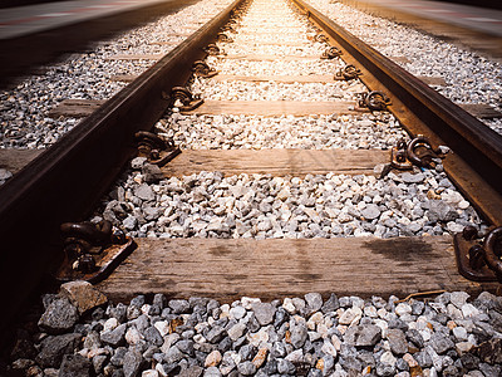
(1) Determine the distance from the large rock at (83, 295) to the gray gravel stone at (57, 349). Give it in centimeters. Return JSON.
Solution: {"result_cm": 9.3}
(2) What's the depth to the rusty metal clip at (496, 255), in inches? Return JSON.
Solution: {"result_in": 29.8}
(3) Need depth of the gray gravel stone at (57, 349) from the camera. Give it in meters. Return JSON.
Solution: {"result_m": 0.629}
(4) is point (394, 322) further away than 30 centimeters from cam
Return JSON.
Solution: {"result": true}
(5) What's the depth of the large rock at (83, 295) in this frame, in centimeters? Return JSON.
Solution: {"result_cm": 69.5}
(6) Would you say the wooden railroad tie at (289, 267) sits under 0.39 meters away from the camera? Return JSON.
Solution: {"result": false}
